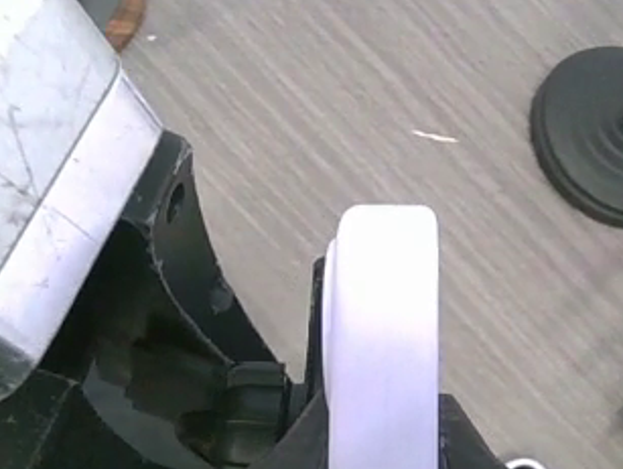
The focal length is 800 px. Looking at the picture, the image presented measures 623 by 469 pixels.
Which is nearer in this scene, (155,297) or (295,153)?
(155,297)

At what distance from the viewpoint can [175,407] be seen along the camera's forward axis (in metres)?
0.181

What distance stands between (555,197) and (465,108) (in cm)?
7.1

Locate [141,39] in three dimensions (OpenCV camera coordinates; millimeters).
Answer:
(-87, -100, 438)

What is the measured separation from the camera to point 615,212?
423 millimetres

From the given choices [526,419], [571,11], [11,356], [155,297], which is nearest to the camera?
[11,356]

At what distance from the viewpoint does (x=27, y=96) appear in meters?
0.079

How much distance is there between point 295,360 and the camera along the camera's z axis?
38.5cm

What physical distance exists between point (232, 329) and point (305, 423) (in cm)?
6.5

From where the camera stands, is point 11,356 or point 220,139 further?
point 220,139

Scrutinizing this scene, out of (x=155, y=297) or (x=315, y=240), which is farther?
(x=315, y=240)

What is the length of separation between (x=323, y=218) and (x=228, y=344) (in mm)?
240

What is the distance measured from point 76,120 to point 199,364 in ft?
0.328

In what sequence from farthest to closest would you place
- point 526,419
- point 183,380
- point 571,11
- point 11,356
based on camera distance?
1. point 571,11
2. point 526,419
3. point 183,380
4. point 11,356

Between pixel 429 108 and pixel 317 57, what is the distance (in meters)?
0.067

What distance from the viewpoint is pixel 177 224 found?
15.3 centimetres

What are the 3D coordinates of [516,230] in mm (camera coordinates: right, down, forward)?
(111, -2, 425)

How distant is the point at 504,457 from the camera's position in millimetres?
379

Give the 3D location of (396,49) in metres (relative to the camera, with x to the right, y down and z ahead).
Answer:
(0.049, -0.103, 0.456)

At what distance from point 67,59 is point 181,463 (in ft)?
0.351

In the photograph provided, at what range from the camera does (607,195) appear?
0.422 metres

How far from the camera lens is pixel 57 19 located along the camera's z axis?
8.3 centimetres

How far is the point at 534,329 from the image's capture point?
405 mm
